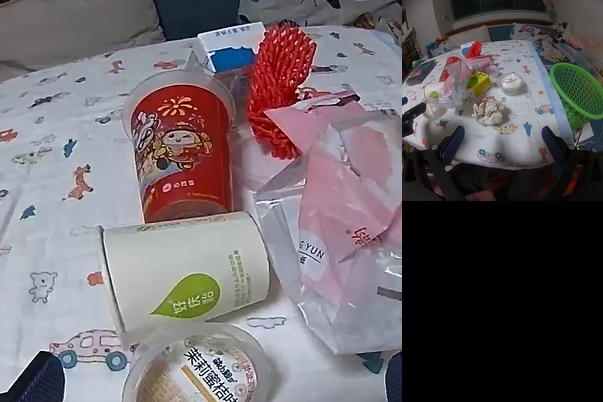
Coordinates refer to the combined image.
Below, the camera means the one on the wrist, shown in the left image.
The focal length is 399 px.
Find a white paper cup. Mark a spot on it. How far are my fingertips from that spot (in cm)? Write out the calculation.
Where the fingertips would meet: at (220, 346), depth ~ 13.1 cm
White paper cup: at (187, 271), depth ~ 19.2 cm
Forward = object depth - fingertip depth = 19.2 - 13.1 = 6.1 cm
Right of the fingertips ~ -1.6 cm
Down from the fingertips ~ -2.1 cm
Straight-line distance = sqrt(forward**2 + right**2 + down**2) = sqrt(6.1**2 + (-1.6)**2 + (-2.1)**2) = 6.6 cm
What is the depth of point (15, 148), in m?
0.405
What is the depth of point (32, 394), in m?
0.087
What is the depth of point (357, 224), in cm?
16.8
